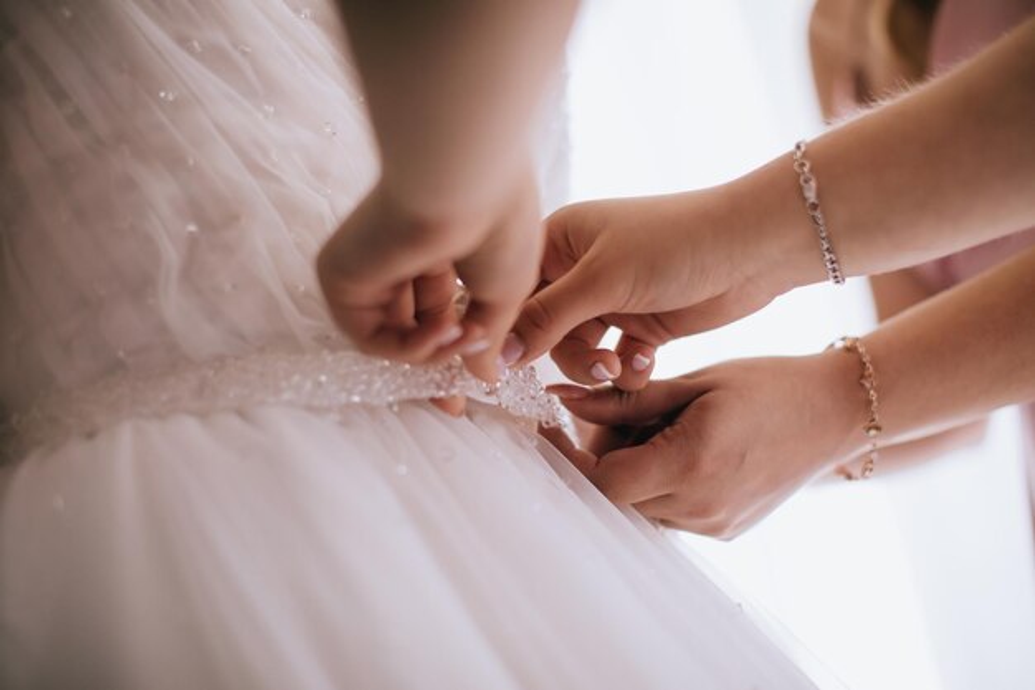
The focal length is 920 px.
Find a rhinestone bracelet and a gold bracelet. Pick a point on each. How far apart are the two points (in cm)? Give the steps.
Rhinestone bracelet: at (815, 212), depth ≈ 34.8 cm
Gold bracelet: at (872, 402), depth ≈ 39.9 cm
Gap in the image plane ≈ 8.6 cm
Depth gap = 39.9 − 34.8 = 5.1 cm
Total distance = √(gap in the image plane² + depth gap²) = √(8.6² + 5.1²) = 10.0 cm
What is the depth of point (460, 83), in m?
0.21
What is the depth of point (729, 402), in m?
0.37
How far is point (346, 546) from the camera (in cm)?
25.0
